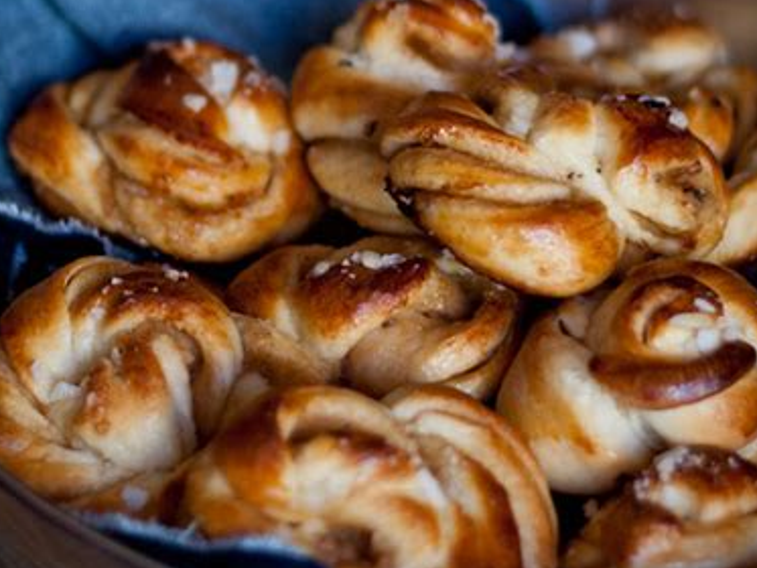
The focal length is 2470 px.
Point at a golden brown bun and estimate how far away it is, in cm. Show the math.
Position in the image: (386, 500)
Opposite edges: (208, 447), (553, 548)
Size in pixels = √((553 − 208)² + (548 − 447)²) = 359 px
Physical size ≈ 8.4 cm
Distance = focal length × physical size / size in pixels = 2470 × 8.4 / 359 = 57.8 cm
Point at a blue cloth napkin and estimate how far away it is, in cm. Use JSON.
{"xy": [102, 31], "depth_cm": 75.0}
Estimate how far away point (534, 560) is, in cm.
58.9
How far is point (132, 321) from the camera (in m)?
0.626
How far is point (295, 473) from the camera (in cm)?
57.4
